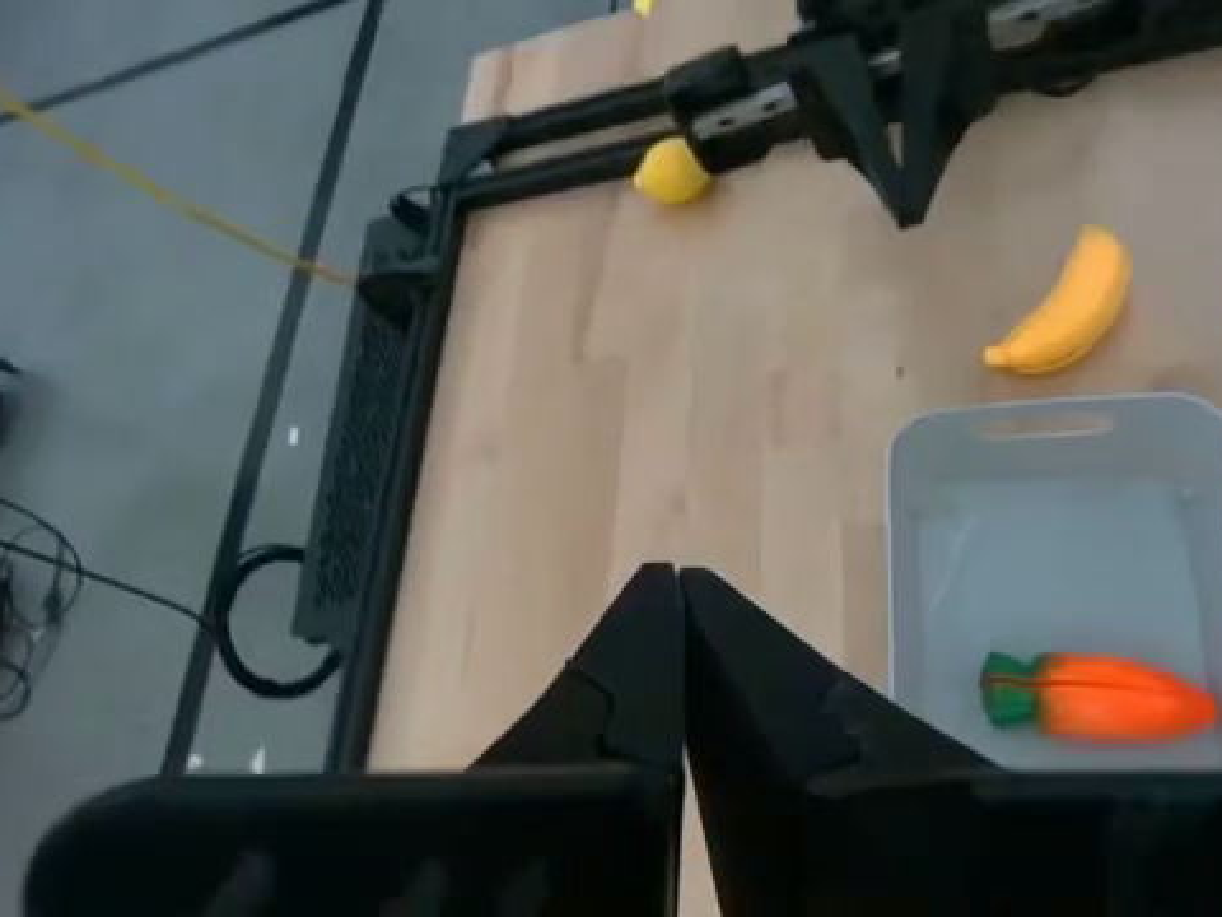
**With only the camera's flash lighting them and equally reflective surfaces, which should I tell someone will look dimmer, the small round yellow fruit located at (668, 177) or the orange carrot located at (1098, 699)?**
the small round yellow fruit

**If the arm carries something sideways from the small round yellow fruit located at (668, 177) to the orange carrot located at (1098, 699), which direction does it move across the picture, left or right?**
right

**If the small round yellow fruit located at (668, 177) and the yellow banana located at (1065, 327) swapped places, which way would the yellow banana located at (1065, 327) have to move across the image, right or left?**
left

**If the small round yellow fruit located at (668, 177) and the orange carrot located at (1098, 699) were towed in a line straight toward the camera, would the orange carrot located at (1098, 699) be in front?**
yes

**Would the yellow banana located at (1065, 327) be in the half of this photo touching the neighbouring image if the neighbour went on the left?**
no

